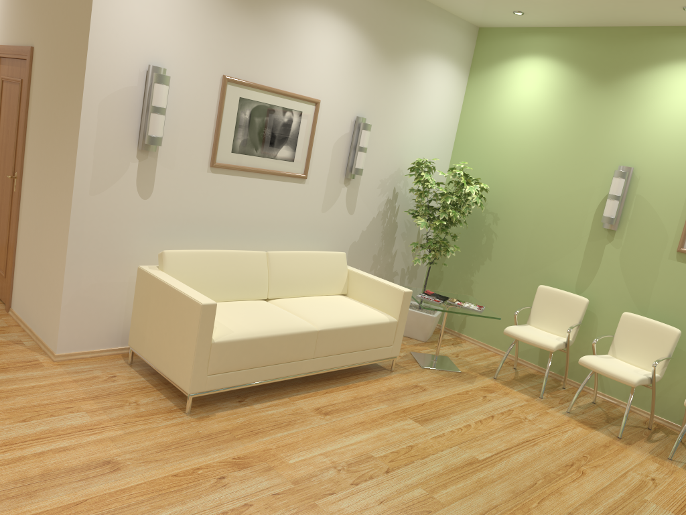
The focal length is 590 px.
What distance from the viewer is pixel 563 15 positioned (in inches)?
214

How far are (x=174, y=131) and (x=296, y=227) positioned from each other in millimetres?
1481

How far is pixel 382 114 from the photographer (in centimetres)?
578

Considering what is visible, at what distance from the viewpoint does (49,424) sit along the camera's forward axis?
336 cm

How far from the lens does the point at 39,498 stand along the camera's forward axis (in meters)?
2.74

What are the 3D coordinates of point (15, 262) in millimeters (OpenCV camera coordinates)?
(-2635, 40, 4783)

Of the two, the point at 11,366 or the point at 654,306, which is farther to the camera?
the point at 654,306

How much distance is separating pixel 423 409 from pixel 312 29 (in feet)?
10.5

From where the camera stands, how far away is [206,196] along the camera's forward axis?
15.3 ft

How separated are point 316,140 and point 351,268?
3.97 ft

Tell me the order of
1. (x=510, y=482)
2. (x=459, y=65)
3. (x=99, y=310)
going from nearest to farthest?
(x=510, y=482)
(x=99, y=310)
(x=459, y=65)

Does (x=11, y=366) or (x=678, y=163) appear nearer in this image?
(x=11, y=366)

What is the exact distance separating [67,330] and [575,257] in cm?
448

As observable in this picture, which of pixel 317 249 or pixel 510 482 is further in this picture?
pixel 317 249

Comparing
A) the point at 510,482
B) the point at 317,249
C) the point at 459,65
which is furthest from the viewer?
the point at 459,65

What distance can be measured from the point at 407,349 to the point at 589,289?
5.98ft

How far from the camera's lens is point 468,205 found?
6047 mm

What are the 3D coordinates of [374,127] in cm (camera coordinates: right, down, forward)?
(30, -126, 575)

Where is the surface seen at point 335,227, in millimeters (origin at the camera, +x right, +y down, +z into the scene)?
(-74, -288, 5742)

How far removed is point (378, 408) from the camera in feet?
14.4

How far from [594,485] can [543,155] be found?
3283 mm

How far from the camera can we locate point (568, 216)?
577 centimetres

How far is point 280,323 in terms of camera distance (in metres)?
4.26
